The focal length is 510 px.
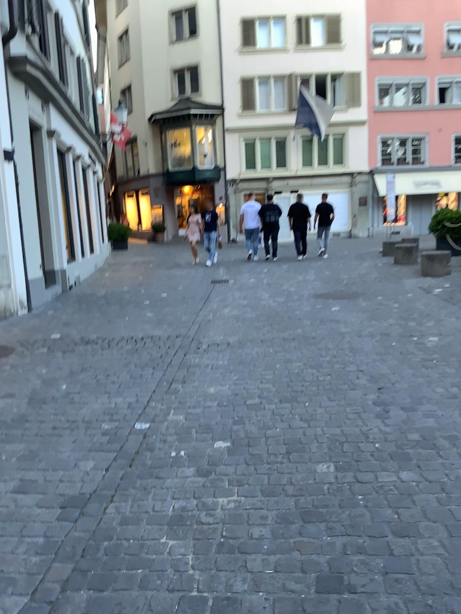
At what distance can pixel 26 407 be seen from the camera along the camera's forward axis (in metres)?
3.47

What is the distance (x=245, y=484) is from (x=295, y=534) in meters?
0.44

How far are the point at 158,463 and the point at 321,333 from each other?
2.71 metres

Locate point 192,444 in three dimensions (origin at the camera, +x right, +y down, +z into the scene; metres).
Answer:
(-0.21, 0.79, 2.81)

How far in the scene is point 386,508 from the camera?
2.07 meters

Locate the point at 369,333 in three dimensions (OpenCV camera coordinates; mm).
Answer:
(1332, 315, 4859)

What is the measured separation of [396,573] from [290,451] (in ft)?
3.20

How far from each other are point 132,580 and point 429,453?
5.00 feet

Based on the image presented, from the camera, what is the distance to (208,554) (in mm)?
1865

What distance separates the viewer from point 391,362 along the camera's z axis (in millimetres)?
4023

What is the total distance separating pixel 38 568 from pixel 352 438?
5.30 ft

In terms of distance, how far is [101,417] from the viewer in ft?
10.7

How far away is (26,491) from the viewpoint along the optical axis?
94.9 inches

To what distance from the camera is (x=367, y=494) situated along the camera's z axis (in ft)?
7.17

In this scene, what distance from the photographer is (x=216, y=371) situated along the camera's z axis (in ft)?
13.4

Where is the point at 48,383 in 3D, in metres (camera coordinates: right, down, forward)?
(-1.40, 0.64, 3.94)

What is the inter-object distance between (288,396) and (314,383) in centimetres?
29

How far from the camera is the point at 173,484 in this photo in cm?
239
